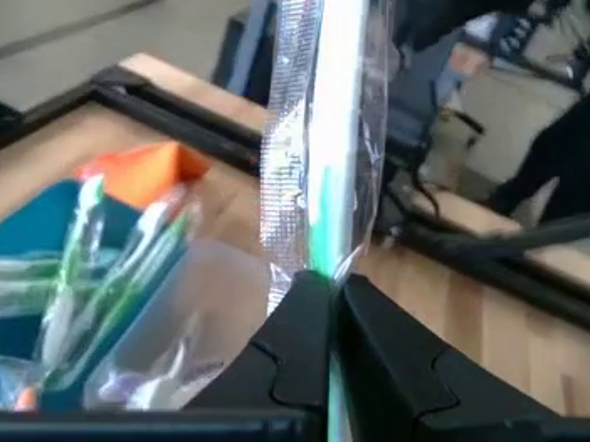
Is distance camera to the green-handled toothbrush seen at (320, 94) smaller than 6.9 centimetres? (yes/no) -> No.
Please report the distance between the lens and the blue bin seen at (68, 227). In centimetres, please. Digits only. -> 45.7
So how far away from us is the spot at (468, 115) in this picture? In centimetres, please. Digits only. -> 353.4
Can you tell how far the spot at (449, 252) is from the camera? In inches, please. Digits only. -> 25.7
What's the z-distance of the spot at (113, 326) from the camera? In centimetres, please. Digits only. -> 39.0
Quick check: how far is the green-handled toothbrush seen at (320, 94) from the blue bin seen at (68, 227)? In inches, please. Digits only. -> 16.0
